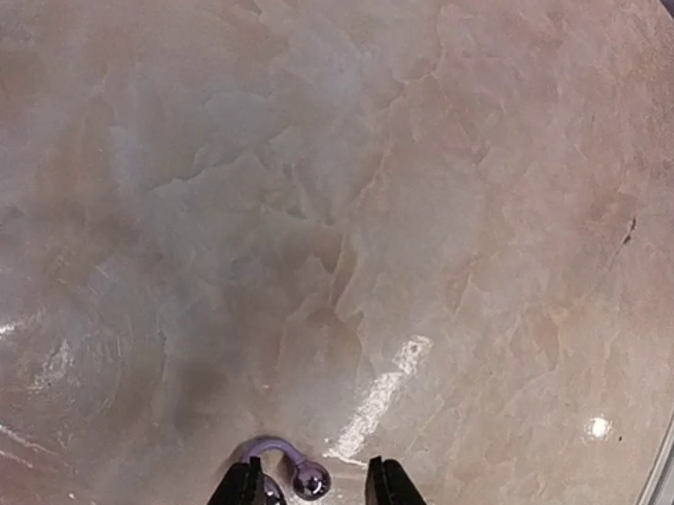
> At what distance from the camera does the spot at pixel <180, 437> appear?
13.9 cm.
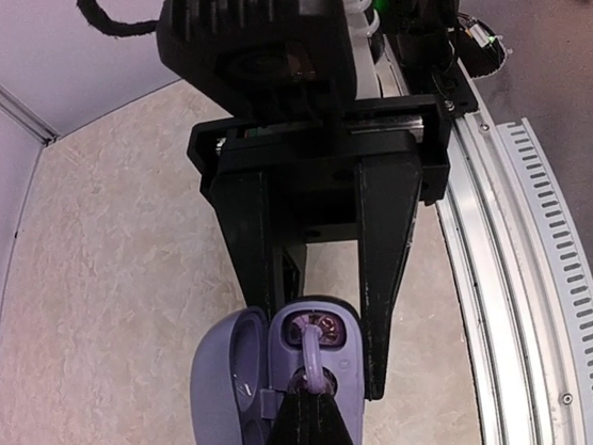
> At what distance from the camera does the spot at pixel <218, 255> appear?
40.5 cm.
